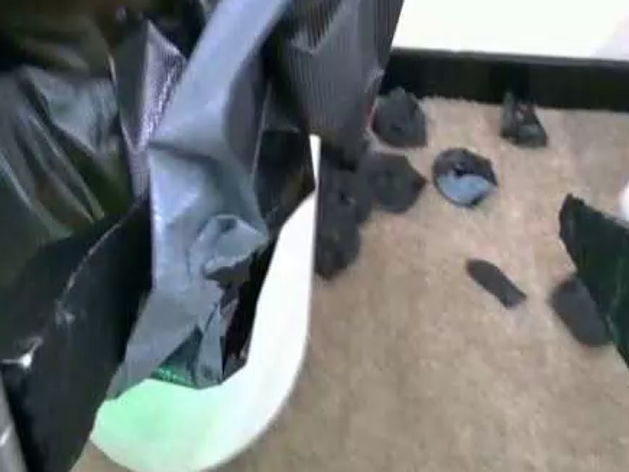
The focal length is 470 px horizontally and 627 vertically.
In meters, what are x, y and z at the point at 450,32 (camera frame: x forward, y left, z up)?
(0.537, -0.157, 0.176)

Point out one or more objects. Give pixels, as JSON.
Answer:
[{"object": "garbage bag", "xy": [226, 125]}, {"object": "trash bin", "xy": [276, 327]}]

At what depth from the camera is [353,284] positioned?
0.454m

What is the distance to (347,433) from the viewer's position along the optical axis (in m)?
0.381

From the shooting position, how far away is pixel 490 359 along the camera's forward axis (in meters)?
0.411

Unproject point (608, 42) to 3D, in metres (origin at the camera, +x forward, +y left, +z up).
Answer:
(0.519, -0.328, 0.162)

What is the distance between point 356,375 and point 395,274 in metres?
0.091

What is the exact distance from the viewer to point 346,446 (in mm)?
376

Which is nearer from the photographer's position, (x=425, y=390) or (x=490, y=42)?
(x=425, y=390)

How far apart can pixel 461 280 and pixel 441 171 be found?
11.0 cm

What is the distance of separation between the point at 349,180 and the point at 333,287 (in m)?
0.110

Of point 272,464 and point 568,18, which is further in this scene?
point 568,18

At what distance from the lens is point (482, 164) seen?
0.524m

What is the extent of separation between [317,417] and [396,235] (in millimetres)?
167

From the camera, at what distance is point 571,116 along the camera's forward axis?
565mm

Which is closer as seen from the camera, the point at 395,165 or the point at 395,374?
the point at 395,374

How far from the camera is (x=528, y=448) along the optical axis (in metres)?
0.372

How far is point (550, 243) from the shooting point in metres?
0.474
